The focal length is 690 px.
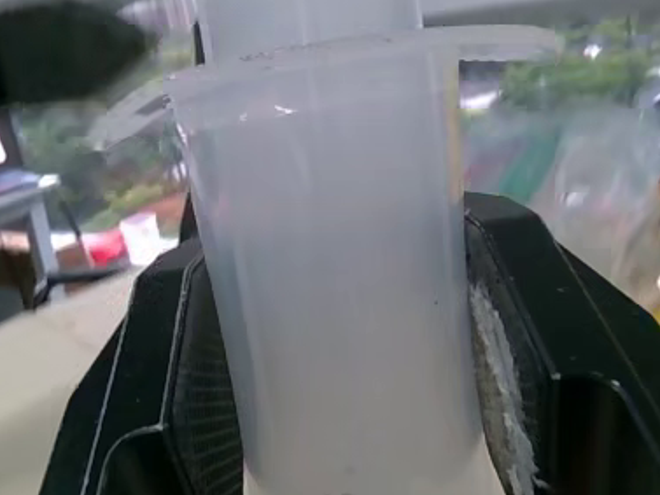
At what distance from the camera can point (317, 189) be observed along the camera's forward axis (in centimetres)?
7.6

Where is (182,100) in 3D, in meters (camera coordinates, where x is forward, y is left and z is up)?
(0.076, 0.017, 0.017)

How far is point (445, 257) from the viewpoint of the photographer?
0.083 metres

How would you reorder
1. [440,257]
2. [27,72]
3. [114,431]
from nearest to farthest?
[114,431], [440,257], [27,72]

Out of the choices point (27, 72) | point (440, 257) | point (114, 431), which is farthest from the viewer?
point (27, 72)

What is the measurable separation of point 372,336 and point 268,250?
0.62 inches

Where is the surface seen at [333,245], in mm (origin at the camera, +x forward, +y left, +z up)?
(78, 0, 0)

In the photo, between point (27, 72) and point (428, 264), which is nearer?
point (428, 264)

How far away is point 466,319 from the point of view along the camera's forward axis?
86mm

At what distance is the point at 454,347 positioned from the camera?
3.37 inches

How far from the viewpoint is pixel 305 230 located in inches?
3.03

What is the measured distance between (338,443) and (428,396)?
1.2cm

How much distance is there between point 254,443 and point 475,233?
38 mm

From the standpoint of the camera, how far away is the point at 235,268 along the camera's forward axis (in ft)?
0.264

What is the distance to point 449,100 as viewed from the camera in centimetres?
7.9

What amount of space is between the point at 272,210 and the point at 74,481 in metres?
0.034

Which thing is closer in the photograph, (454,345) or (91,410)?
(91,410)

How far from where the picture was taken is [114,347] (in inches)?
2.77

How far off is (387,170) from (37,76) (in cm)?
13.4

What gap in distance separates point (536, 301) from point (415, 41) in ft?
0.098

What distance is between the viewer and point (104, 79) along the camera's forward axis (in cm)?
16.7

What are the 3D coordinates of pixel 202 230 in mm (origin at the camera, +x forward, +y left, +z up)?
(82, 15, 2)

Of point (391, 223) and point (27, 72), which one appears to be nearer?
point (391, 223)
